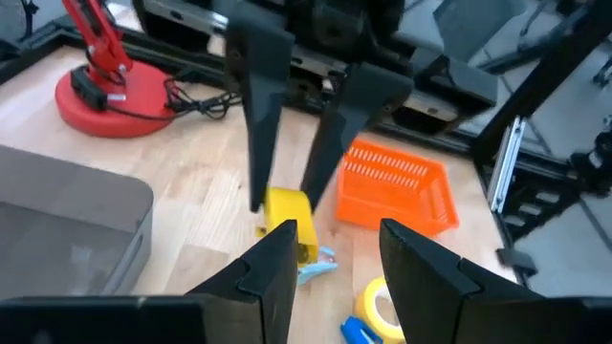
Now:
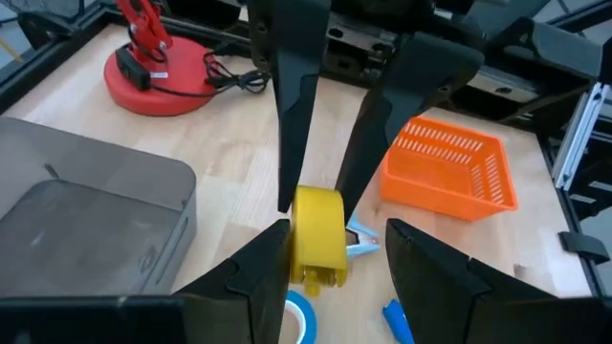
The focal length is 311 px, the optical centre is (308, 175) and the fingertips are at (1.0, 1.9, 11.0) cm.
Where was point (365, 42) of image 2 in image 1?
[322, 69]
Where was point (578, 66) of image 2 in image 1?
[482, 92]
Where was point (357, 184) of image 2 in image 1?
[318, 185]
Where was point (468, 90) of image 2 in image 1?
[405, 110]
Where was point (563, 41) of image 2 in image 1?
[470, 73]
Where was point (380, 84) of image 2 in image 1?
[335, 103]
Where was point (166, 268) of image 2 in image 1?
[116, 289]
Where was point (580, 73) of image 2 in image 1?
[485, 98]
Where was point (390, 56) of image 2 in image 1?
[343, 81]
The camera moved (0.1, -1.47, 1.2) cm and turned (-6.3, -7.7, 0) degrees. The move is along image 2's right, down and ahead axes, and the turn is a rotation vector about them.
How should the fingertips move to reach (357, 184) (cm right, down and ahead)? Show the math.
In image 1: (318, 185)
Lens distortion: small
Without the rotation = (318, 185) rotated by (6.3, 7.7, 0) degrees = (360, 151)
Disparity in y = 151 - 184 = -33 px
Pixels from centre = 151 - 175 = -24 px
Depth = (focal length × move down - pixels from centre × move ahead) / disparity = (311 × (-1.47) - (-24) × 1.2) / (-33) = (-457.17 - (-28.8)) / (-33) = -428.37 / (-33) = 13.0 cm
Right of the camera = (x - centre x) × depth / focal length = (357 - 308) × 13.0 / 311 = 2.0 cm
Down from the camera = (y - centre y) × depth / focal length = (184 - 175) × 13.0 / 311 = 0.4 cm
Offset = (right, down, depth) - fingertips = (2.0, 0.4, 13.0) - (1.0, 1.9, 11.0) = (1.0, -1.5, 2.0) cm
Between the fingers? no
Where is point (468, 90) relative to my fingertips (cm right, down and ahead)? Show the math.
In image 1: (405, 110)
Lens distortion: small
Without the rotation = (405, 110) rotated by (6.3, 7.7, 0) degrees = (457, 69)
Disparity in y = 69 - 90 = -21 px
Pixels from centre = 69 - 175 = -106 px
Depth = (focal length × move down - pixels from centre × move ahead) / disparity = (311 × (-1.47) - (-106) × 1.2) / (-21) = (-457.17 - (-127.2)) / (-21) = -329.97 / (-21) = 15.7 cm
Right of the camera = (x - centre x) × depth / focal length = (468 - 308) × 15.7 / 311 = 8.1 cm
Down from the camera = (y - centre y) × depth / focal length = (90 - 175) × 15.7 / 311 = -4.3 cm
Offset = (right, down, depth) - fingertips = (8.1, -4.3, 15.7) - (1.0, 1.9, 11.0) = (7.1, -6.2, 4.7) cm
Between the fingers? no
